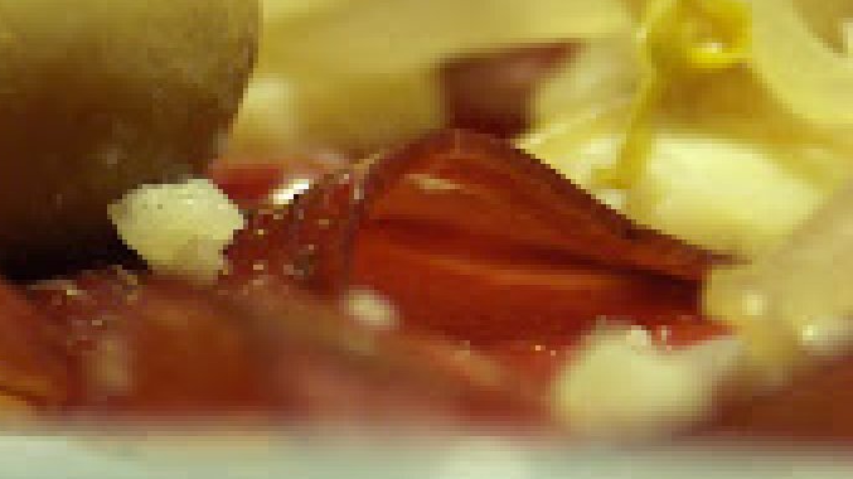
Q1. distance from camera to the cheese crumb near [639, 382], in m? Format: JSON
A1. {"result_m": 0.139}

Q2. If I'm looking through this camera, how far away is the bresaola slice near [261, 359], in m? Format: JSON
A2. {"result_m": 0.134}

